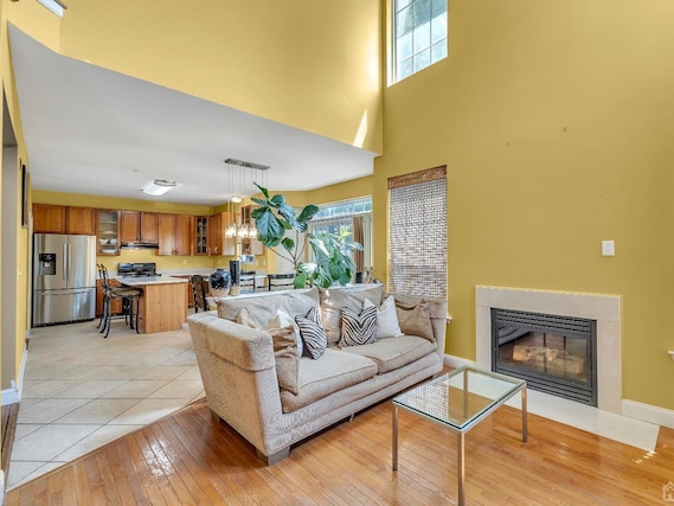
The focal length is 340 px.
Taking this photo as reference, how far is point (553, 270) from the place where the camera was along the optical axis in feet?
9.64

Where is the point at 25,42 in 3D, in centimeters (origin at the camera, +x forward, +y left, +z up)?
(218, 193, 131)

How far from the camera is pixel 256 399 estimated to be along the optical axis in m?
2.01

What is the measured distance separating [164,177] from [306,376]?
4617 mm

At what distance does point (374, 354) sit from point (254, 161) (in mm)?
3199

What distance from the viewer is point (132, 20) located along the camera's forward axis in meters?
2.57

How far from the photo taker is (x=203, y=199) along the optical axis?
7.68 m

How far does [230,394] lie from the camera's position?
2276 millimetres

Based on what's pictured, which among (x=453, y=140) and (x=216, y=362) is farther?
(x=453, y=140)

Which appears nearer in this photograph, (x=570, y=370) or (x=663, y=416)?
(x=663, y=416)

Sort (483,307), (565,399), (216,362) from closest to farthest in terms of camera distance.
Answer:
(216,362), (565,399), (483,307)

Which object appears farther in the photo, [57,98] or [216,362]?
[57,98]

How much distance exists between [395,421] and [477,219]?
2.30 m

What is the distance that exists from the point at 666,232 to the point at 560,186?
2.67 feet

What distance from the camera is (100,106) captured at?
9.88ft

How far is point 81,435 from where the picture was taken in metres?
2.48

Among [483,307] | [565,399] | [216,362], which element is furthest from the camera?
[483,307]

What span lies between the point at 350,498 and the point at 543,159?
10.1ft

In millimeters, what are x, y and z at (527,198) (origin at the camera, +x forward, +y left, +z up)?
(3101, -1803, 513)

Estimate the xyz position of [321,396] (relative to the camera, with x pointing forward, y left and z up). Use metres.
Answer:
(2.27, 0.10, -0.96)

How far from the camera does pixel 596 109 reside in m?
2.70

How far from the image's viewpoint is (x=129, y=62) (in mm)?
2559

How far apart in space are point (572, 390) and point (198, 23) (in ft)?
14.6
